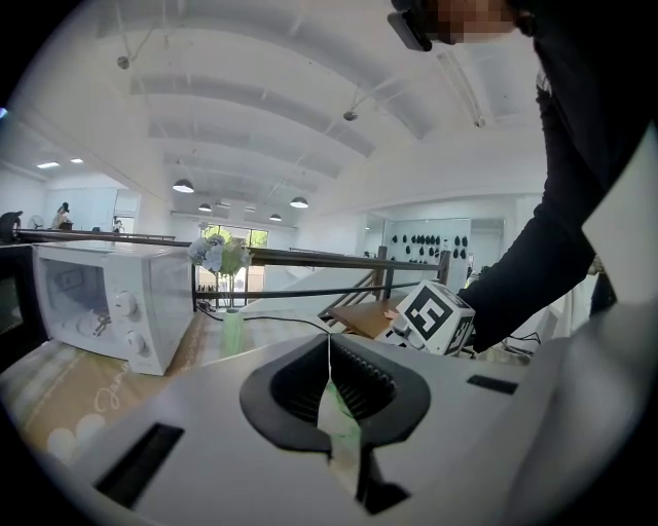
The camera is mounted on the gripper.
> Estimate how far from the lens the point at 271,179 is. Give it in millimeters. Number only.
4532
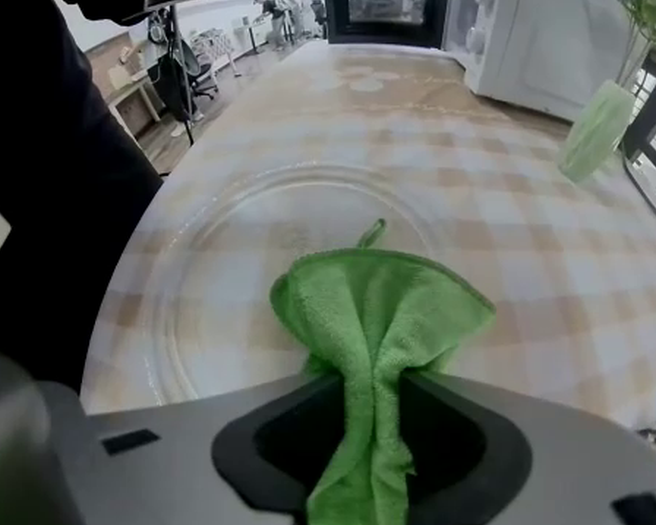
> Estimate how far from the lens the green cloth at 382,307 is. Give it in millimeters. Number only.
112
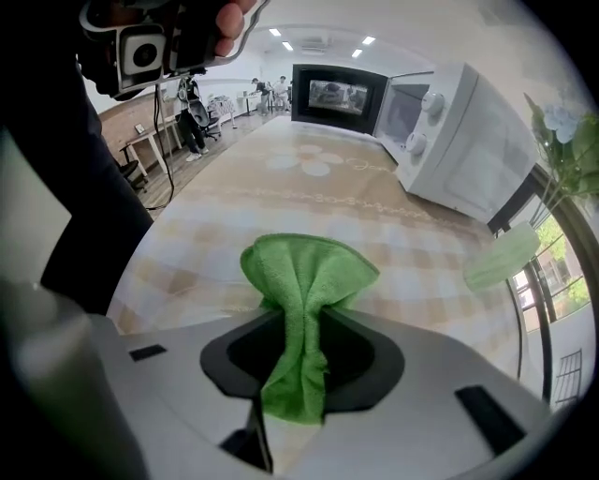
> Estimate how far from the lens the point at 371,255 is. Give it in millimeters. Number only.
159
